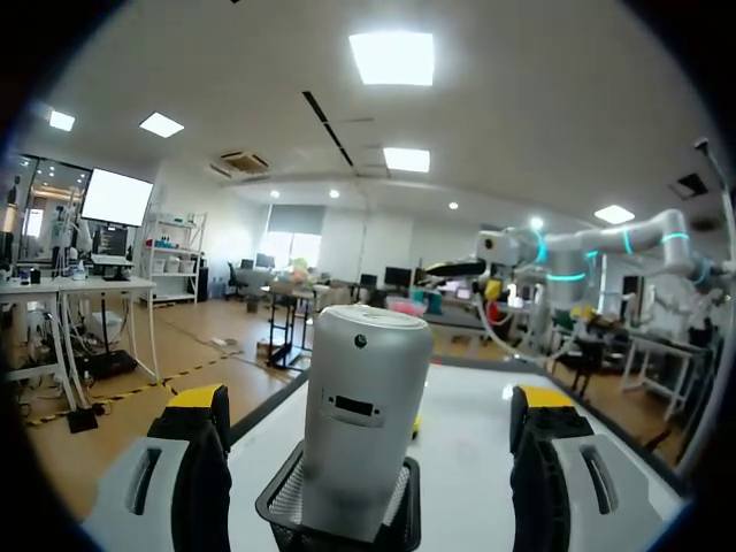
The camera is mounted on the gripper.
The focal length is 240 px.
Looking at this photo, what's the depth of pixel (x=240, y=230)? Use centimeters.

494.7 centimeters

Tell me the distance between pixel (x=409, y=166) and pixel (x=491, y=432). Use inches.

136.2 inches

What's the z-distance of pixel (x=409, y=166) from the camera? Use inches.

124.3 inches

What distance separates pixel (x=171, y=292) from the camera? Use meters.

3.401 meters

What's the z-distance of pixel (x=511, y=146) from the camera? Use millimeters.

2116 millimeters

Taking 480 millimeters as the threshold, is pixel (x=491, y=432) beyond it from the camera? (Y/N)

N

